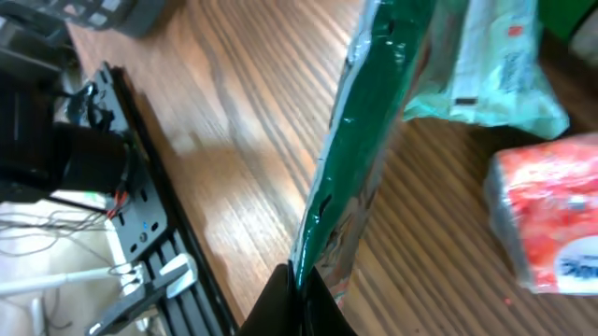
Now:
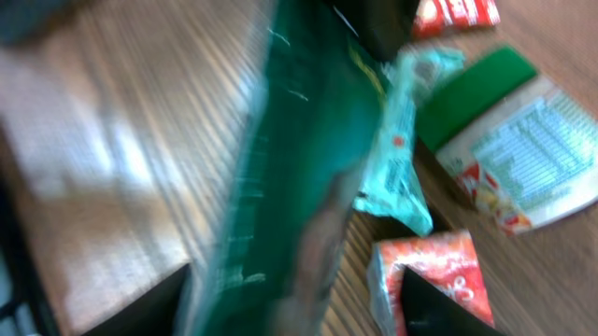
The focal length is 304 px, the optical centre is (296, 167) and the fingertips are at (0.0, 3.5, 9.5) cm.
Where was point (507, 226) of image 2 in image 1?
out of view
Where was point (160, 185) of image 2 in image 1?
[267, 128]
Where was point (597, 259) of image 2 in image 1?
out of view
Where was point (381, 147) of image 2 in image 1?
[492, 41]
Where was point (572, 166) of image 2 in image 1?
out of view
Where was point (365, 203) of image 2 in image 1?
[476, 112]
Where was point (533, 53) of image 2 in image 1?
out of view
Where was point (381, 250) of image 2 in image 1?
[500, 159]
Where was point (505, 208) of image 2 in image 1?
out of view
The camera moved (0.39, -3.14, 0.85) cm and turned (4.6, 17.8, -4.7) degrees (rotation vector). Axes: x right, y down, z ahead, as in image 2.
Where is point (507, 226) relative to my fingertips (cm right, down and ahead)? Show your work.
Match in image 1: out of view, so can't triangulate
Depth ≈ 15.4 cm
Right of the camera ≈ 10.9 cm
Down from the camera ≈ 3.0 cm
From the fingertips = (right, down, depth) - fingertips = (10.9, 3.0, 15.4) - (0.0, 3.5, 9.5) = (10.9, -0.5, 5.9) cm
Between the fingers? no
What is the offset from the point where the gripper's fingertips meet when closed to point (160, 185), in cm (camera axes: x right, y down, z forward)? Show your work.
Match in image 1: (267, 128)
Lens distortion: small
Without the rotation = (267, 128) rotated by (-4.6, -17.8, 4.7) degrees = (169, 144)
Parallax in y = 144 - 185 = -41 px
Pixels from centre = 144 - 167 = -23 px
Depth = (focal length · move down - pixels from centre · move ahead) / parallax = (304 · (-3.14) - (-23) · 0.85) / (-41) = (-954.56 - (-19.55)) / (-41) = -935.01 / (-41) = 22.8 cm
Right of the camera = (x - centre x) · depth / focal length = (160 - 296) · 22.8 / 304 = -10.2 cm
Down from the camera = (y - centre y) · depth / focal length = (185 - 167) · 22.8 / 304 = 1.4 cm
From the fingertips = (right, down, depth) - fingertips = (-10.2, 1.4, 22.8) - (0.0, 3.5, 9.5) = (-10.2, -2.1, 13.3) cm
Between the fingers? no
